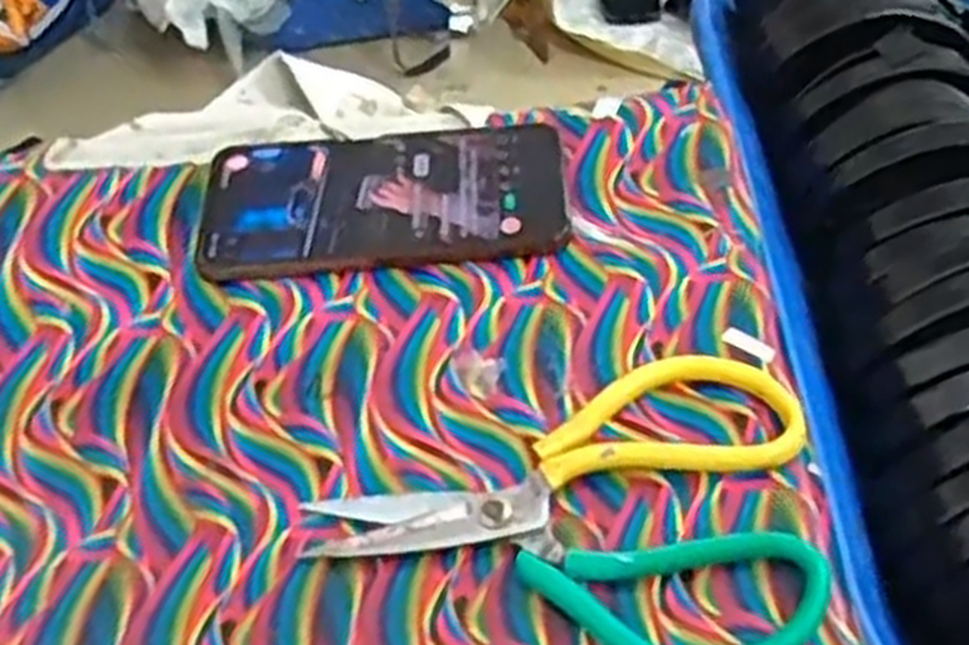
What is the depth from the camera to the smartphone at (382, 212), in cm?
50.5
